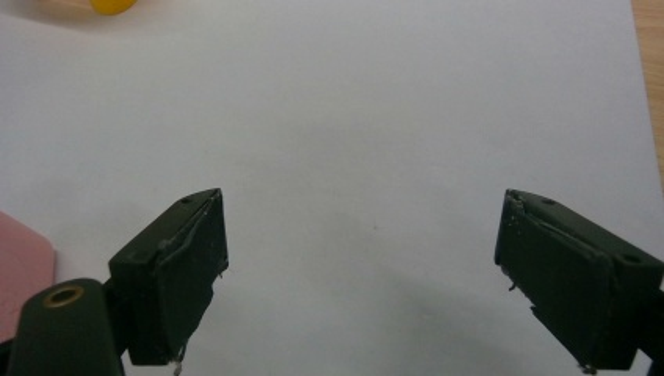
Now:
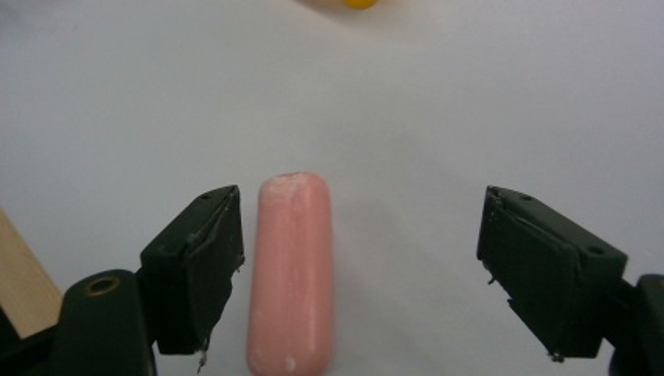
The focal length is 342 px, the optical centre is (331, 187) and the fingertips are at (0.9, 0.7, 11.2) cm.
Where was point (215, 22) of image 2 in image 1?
out of view
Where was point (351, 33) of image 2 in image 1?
[109, 39]
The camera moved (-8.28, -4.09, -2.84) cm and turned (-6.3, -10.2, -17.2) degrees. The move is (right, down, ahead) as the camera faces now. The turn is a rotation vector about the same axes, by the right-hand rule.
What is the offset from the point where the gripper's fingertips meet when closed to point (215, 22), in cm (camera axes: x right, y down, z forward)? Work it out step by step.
In image 1: out of view, so can't triangulate
Estimated depth ~ 26.4 cm
Right of the camera ~ -9.0 cm
Down from the camera ~ -12.9 cm
From the fingertips = (right, down, depth) - fingertips = (-9.0, -12.9, 26.4) - (0.9, 0.7, 11.2) = (-9.9, -13.6, 15.2) cm
Would closing now pinch that exact spot? no
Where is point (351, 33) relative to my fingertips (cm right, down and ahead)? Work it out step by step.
In image 1: (109, 39)
Lens distortion: small
Corrected for the turn = (109, 39) rotated by (6.3, 10.2, 17.2) degrees = (232, -43)
Disparity in x = 232 - 351 = -119 px
Pixels from centre = 232 - 331 = -99 px
Depth = (focal length * move right - pixels from centre * move ahead) / disparity = (342 * (-8.28) - (-99) * (-2.84)) / (-119) = (-2831.76 - 281.16) / (-119) = -3112.92 / (-119) = 26.2 cm
Right of the camera = (x - centre x) * depth / focal length = (351 - 331) * 26.2 / 342 = 1.5 cm
Down from the camera = (y - centre y) * depth / focal length = (33 - 187) * 26.2 / 342 = -11.8 cm
From the fingertips = (right, down, depth) - fingertips = (1.5, -11.8, 26.2) - (0.9, 0.7, 11.2) = (0.6, -12.5, 15.0) cm
Would closing now pinch that exact spot? no
